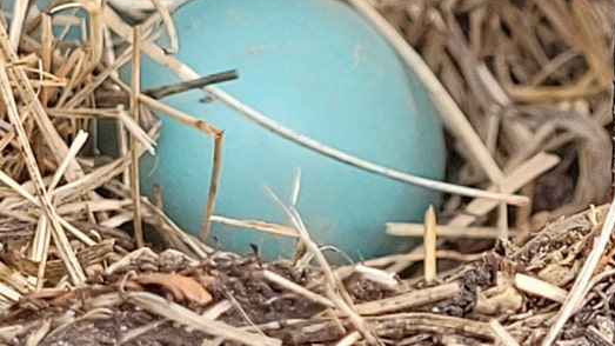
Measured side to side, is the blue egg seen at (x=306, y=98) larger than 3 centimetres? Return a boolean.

false

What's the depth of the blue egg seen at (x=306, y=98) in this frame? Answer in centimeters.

15.1 centimetres from the camera.

